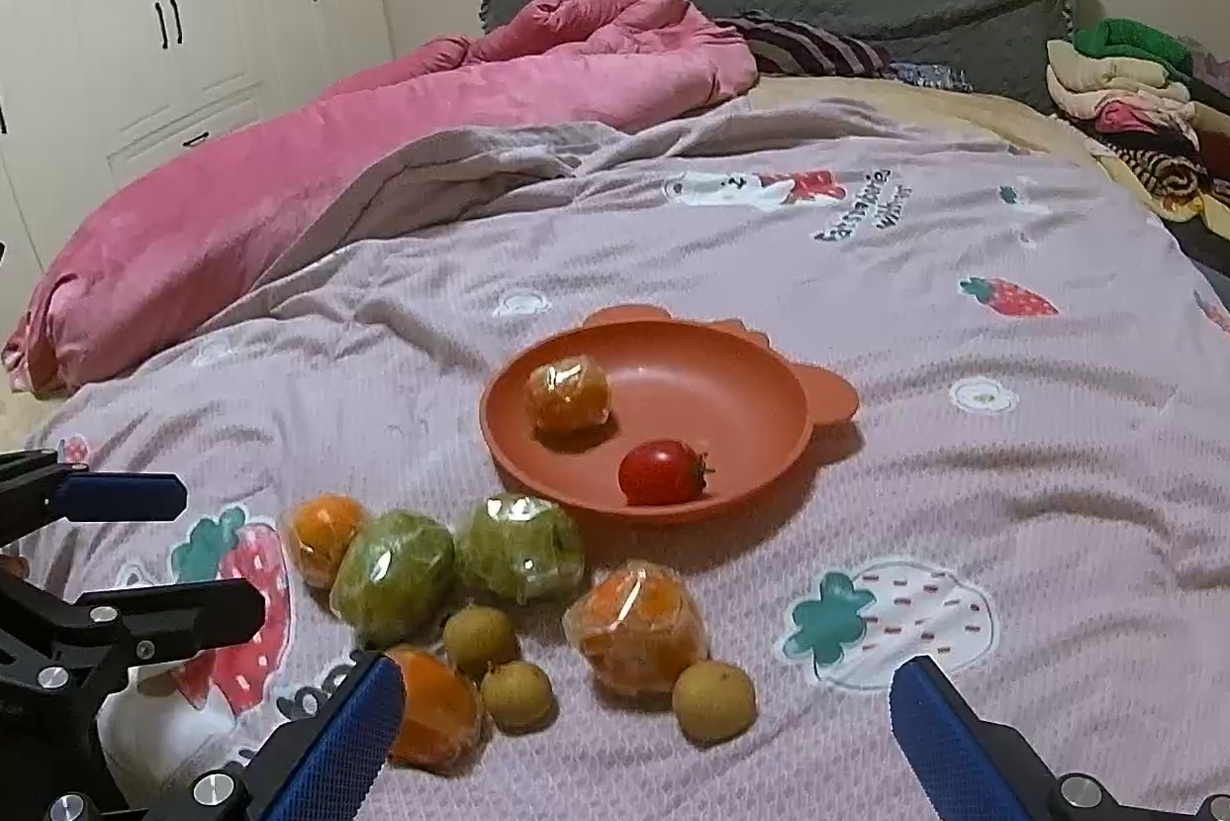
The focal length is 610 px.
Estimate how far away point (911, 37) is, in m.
1.36
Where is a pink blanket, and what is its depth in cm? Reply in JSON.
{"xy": [183, 263], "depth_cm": 37.4}
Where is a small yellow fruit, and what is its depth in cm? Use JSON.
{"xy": [715, 701], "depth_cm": 17.4}
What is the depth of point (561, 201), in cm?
51.5
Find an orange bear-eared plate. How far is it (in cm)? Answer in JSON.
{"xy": [710, 388], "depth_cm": 29.5}
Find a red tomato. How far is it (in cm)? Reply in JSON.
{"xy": [661, 473], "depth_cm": 22.9}
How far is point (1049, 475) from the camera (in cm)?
22.6
